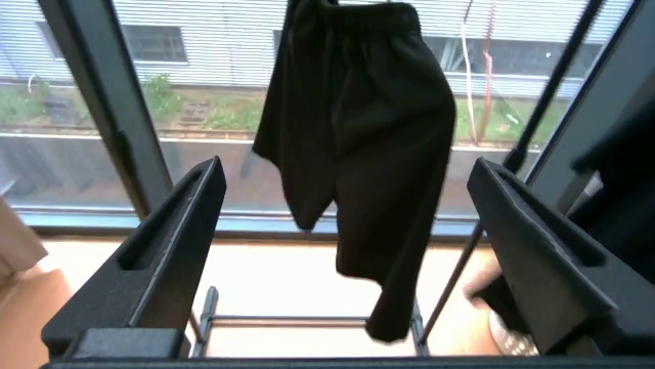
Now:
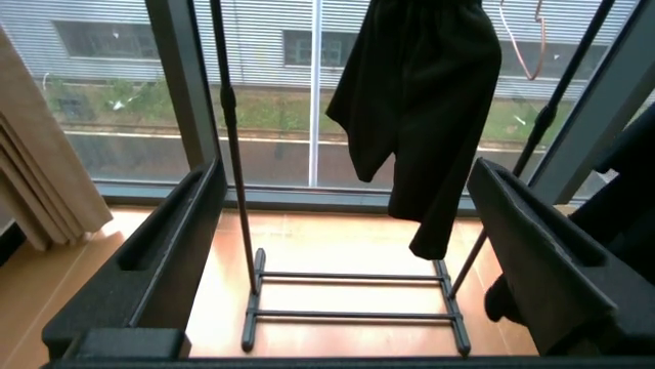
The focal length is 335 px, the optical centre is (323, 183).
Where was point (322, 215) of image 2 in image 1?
[286, 244]
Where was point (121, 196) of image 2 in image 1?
[62, 226]
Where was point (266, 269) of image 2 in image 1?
[217, 311]
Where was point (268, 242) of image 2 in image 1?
[223, 278]
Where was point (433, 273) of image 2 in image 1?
hidden
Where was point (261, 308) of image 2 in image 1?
[208, 355]
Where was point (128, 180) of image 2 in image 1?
[71, 208]
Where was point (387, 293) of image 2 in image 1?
[351, 338]
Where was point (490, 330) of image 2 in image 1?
out of view
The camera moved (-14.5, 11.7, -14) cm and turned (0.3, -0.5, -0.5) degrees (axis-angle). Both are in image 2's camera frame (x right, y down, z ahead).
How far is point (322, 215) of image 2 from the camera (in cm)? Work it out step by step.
Same point in image 1: (286, 244)
Lens distortion: small
Corrected for the turn = (286, 244) rotated by (-0.3, 0.5, 0.5) degrees = (288, 245)
Parallax in x = 288 - 322 = -34 px
Pixels from centre = 288 - 323 = -35 px
Depth = (focal length * move right - pixels from centre * move ahead) / parallax = (335 * (-14.5) - (-35) * (-14)) / (-34) = (-4857.5 - 490) / (-34) = -5347.5 / (-34) = 157.3 cm
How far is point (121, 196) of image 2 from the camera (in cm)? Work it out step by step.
Same point in image 1: (62, 226)
Lens distortion: small
Corrected for the turn = (62, 226) rotated by (-0.3, 0.5, 0.5) degrees = (66, 225)
Parallax in x = 66 - 121 = -55 px
Pixels from centre = 66 - 323 = -257 px
Depth = (focal length * move right - pixels from centre * move ahead) / parallax = (335 * (-14.5) - (-257) * (-14)) / (-55) = (-4857.5 - 3598) / (-55) = -8455.5 / (-55) = 153.7 cm
